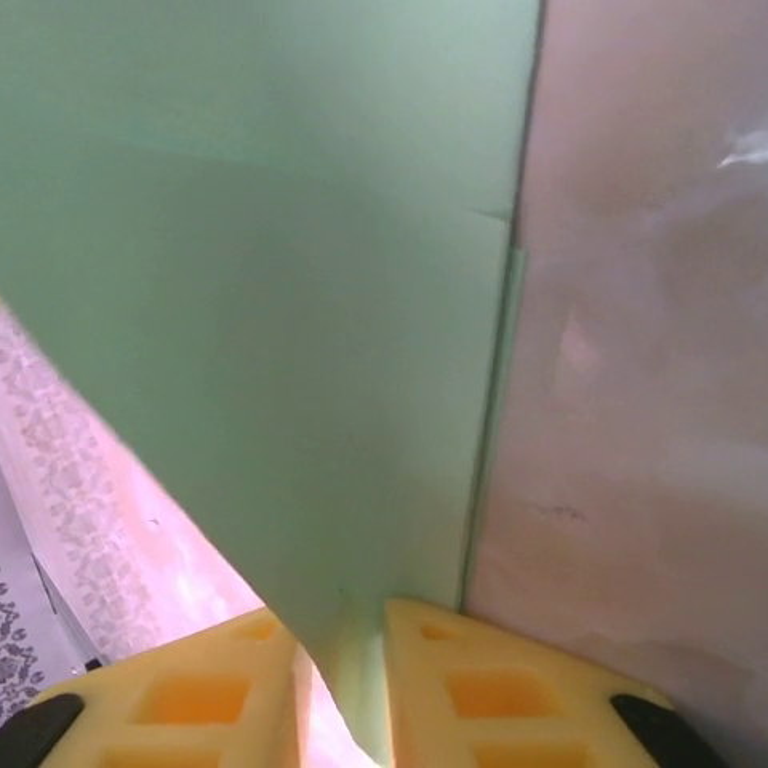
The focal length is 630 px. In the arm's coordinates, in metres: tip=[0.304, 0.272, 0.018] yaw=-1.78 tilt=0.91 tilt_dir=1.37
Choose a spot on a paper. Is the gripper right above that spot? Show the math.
Paper: pixel (282, 288)
Where the gripper would land: (350, 628)
Error right in the picture ≈ -0.008 m
Error up in the picture ≈ 0.051 m
Picture right, in the arm's axes = (cos(yaw), sin(yaw)) = (cos(-1.78), sin(-1.78)) = (-0.208, -0.978)
Picture up, in the arm's axes = (-sin(yaw), cos(yaw)) = (0.978, -0.208)
Move = error right × picture right + error up × picture up = -0.008 × (-0.208, -0.978) + 0.051 × (0.978, -0.208) = (0.052, -0.003) m
New position = tip + move = (0.304, 0.272) + (0.052, -0.003) = (0.356, 0.269) m
Length of the move = √(0.052² + (-0.003)²) = 0.052 m
Lined up (within 0.02 m)? 0.052 ≥ 0.02, so no
